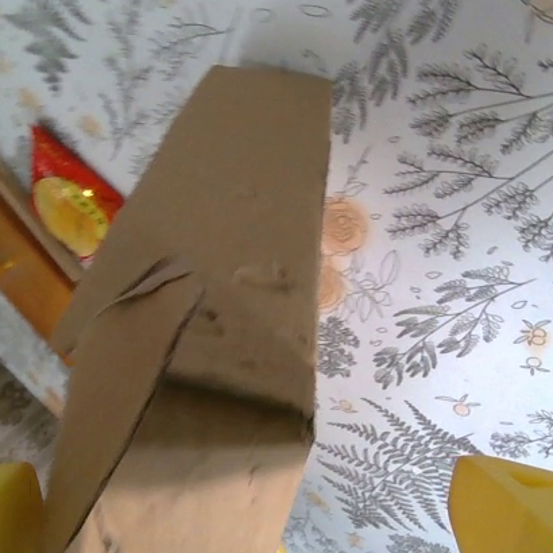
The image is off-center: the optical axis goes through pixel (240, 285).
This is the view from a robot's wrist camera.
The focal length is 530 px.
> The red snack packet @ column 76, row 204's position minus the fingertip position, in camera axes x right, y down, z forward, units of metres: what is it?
[-0.112, -0.090, 0.261]
